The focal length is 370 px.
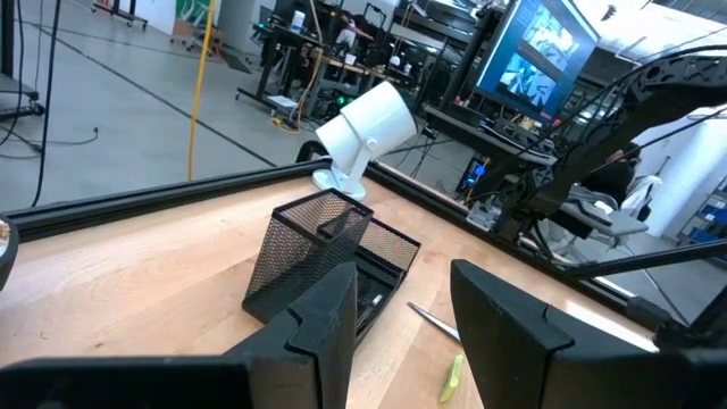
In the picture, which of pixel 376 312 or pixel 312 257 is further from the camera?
pixel 376 312

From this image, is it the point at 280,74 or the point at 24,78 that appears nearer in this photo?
the point at 24,78

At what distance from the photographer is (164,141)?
243.9cm

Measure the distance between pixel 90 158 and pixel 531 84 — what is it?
217.7 cm

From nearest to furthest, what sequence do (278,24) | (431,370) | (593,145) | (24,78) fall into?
(431,370)
(593,145)
(24,78)
(278,24)

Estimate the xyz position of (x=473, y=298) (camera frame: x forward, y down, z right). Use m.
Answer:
(0.087, 0.021, 0.025)

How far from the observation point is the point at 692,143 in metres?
3.860

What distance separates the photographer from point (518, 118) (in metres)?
1.505

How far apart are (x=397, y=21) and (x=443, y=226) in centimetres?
415.6

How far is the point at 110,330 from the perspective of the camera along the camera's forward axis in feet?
0.815

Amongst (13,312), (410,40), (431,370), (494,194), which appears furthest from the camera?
(410,40)

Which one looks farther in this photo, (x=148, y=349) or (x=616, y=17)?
(x=616, y=17)

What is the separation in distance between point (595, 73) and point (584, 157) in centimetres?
410.8

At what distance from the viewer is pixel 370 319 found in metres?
0.330

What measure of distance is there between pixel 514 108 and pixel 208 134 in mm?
2277

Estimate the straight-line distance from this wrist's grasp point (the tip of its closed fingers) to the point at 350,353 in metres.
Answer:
0.029

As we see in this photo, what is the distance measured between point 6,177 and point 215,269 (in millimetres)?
1853

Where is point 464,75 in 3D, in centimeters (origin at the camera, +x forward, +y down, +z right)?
(136.2, -49.3, 36.2)

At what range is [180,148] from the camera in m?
2.442

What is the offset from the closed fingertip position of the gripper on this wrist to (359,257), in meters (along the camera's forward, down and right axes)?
(0.349, 0.042, -0.019)

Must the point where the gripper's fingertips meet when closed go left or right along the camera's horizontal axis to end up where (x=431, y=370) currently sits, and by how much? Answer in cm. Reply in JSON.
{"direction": "right", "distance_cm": 4.9}

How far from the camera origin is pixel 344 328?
81mm

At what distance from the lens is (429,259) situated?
550 mm

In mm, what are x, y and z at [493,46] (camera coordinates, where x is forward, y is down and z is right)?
(1185, -526, 412)

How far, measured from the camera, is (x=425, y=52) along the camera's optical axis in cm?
410.0

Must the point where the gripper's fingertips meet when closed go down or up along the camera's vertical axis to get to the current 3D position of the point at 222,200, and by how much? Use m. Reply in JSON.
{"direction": "up", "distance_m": 0.029}

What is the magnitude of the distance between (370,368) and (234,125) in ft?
10.500
